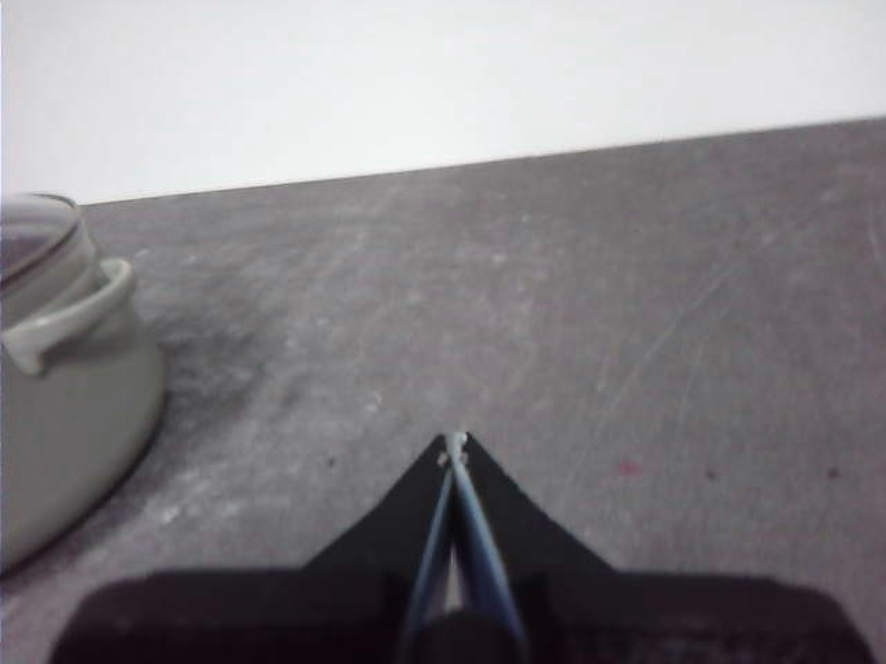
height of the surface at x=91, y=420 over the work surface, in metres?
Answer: 0.060 meters
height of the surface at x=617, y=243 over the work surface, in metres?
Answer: 0.000 meters
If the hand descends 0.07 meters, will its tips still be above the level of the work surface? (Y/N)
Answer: Y
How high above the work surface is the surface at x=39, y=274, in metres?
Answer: 0.132 meters
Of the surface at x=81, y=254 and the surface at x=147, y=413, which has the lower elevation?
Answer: the surface at x=147, y=413
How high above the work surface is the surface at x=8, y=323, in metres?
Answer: 0.123 meters
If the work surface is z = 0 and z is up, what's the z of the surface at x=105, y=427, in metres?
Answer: 0.050 meters
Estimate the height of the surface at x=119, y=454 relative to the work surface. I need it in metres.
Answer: 0.031 meters
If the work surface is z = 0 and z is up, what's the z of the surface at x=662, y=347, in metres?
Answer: 0.000 meters
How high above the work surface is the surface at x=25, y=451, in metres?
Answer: 0.068 meters
